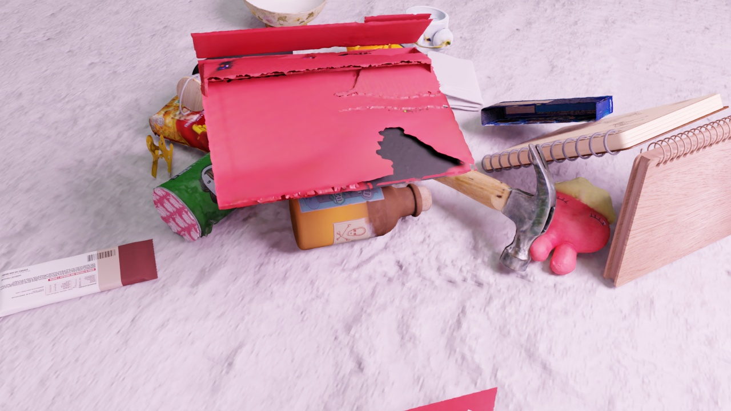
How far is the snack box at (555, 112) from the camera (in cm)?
69.5
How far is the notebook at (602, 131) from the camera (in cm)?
61.4
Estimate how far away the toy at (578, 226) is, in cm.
60.9
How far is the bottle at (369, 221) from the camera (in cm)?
58.8
